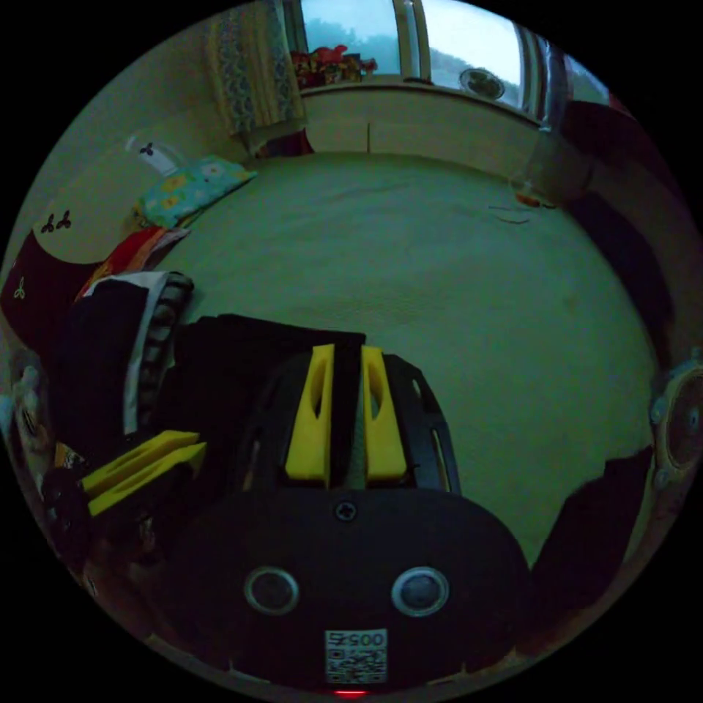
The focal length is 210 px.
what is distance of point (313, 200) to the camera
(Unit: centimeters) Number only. 57.6
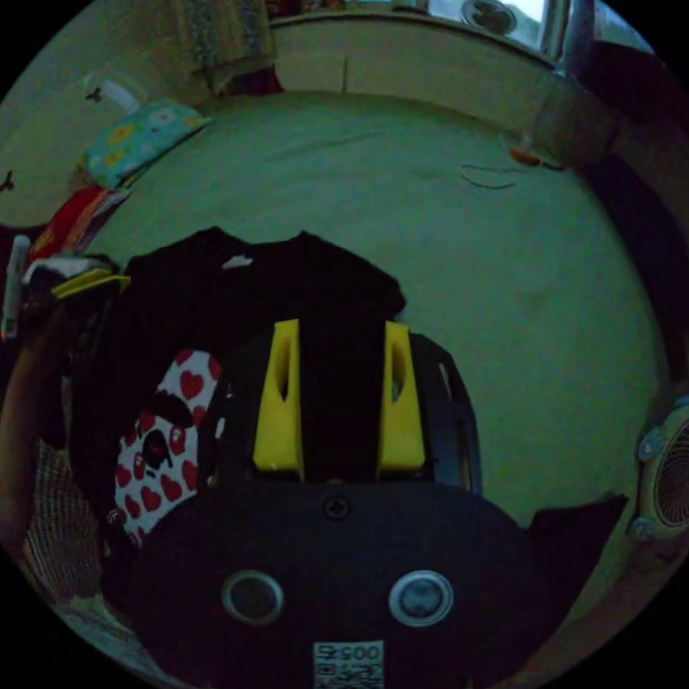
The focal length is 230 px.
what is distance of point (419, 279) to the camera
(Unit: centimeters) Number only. 36.5
